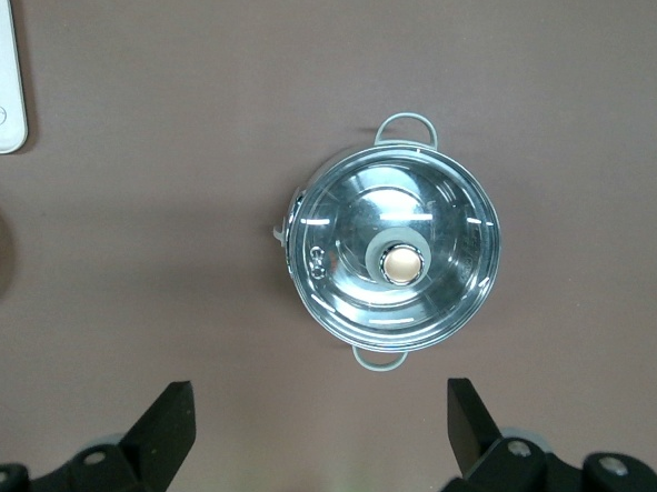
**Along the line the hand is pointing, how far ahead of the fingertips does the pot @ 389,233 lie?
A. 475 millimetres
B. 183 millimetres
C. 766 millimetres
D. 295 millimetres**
D.

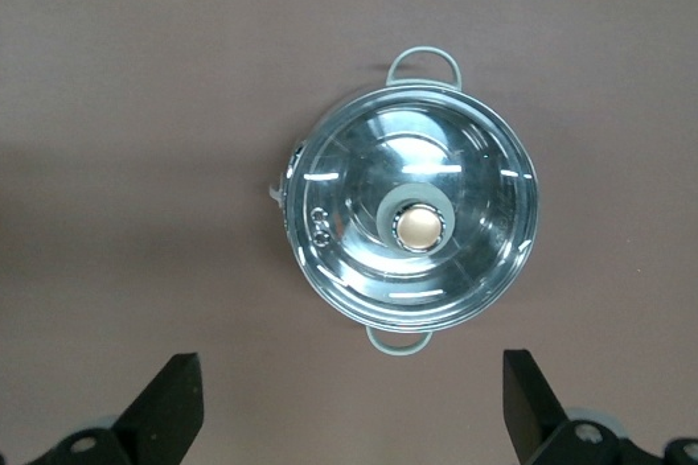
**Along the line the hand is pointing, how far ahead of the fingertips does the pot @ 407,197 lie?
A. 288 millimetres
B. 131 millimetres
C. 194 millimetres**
A.

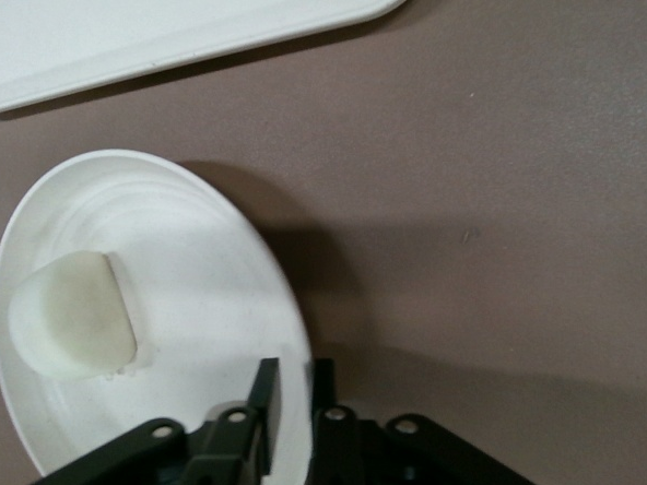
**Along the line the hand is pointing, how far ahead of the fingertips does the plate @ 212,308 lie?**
21 millimetres

